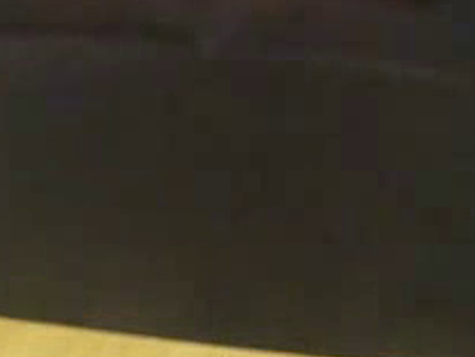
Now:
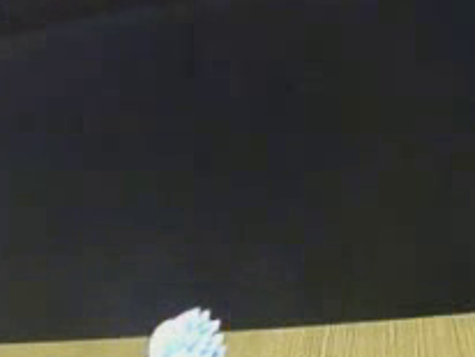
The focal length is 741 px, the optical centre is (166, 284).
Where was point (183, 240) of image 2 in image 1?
[121, 247]
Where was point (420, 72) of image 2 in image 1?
[362, 144]
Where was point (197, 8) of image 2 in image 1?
[194, 53]
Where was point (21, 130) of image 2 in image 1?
[11, 122]
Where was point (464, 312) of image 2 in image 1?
[347, 354]
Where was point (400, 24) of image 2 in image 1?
[357, 102]
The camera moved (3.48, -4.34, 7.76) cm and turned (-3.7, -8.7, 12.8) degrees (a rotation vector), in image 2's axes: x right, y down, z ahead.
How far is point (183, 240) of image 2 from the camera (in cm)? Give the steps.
Match in image 1: (121, 247)
Lens distortion: too large to triangulate
Depth by eye ≈ 59.7 cm
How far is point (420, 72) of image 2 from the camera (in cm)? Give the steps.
Match in image 1: (362, 144)
Lens distortion: too large to triangulate
Depth by eye ≈ 45.9 cm
